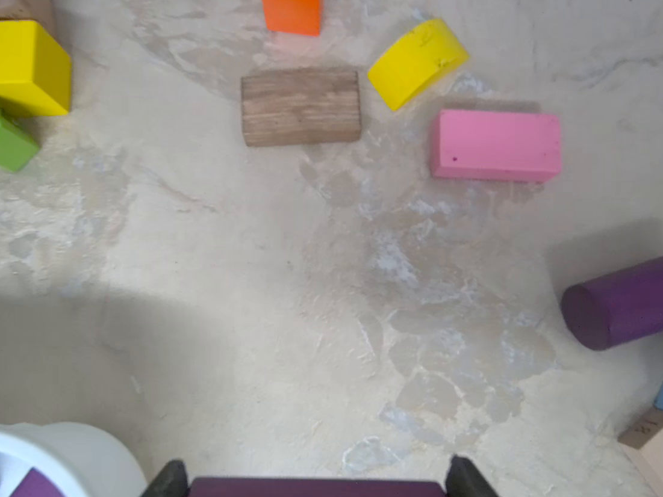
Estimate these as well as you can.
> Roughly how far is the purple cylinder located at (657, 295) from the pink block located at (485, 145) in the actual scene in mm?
about 98 mm
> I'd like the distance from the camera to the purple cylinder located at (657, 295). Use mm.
about 178 mm
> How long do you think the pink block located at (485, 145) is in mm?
about 63 mm
